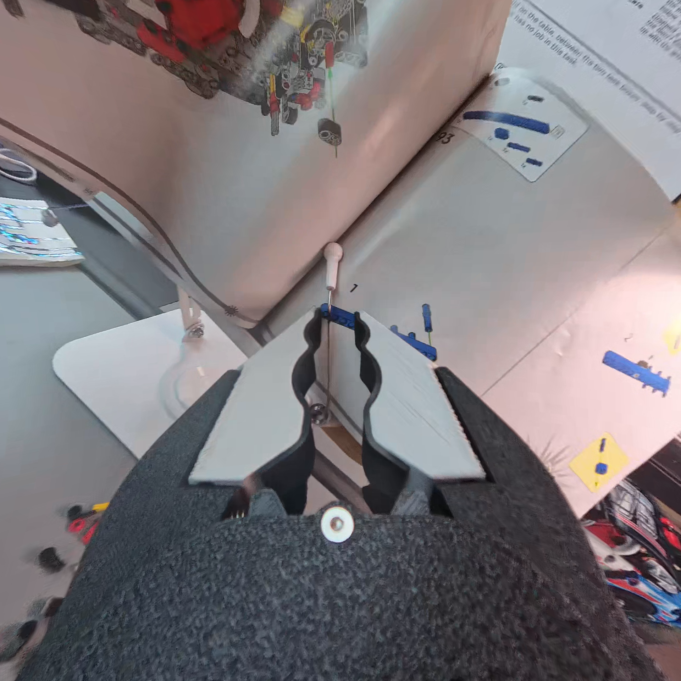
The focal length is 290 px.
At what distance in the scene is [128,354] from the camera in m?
0.287

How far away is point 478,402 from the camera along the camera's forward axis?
0.082 m

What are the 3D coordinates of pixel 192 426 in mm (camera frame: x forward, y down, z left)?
(75, 23, 39)

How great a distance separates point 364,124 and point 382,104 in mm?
11

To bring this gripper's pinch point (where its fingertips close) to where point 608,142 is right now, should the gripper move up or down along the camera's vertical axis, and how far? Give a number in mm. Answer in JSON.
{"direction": "up", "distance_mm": 76}

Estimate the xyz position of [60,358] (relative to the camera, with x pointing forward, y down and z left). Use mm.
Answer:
(251, 16, 246)

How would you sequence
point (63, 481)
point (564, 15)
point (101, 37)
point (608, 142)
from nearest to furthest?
point (101, 37) → point (608, 142) → point (564, 15) → point (63, 481)

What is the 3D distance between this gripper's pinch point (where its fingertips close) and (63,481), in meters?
0.235

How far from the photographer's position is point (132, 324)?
310mm

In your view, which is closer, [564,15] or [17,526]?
[564,15]

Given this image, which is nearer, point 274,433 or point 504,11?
point 274,433

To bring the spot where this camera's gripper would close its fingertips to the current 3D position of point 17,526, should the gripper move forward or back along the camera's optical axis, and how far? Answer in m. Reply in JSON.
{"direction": "forward", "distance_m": 0.027}

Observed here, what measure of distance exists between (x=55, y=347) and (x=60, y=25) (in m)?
0.258

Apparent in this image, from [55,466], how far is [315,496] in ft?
0.714

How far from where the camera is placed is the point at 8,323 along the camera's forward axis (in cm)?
24.8

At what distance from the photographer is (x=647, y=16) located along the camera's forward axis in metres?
0.152

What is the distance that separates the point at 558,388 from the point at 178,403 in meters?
0.306

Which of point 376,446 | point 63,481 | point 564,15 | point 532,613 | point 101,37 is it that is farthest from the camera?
point 63,481

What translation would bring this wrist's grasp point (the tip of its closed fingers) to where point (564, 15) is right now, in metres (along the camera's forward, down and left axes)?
(0.003, -0.163, -0.122)

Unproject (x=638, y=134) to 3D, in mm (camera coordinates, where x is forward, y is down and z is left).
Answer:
(149, -108, -155)

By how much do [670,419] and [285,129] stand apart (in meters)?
0.284

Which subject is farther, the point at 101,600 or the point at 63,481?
the point at 63,481

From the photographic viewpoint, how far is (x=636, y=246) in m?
0.141

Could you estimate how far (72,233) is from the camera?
34.6cm

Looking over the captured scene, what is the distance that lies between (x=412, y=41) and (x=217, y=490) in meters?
0.168

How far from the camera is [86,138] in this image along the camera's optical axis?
107 millimetres

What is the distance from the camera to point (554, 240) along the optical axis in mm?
138
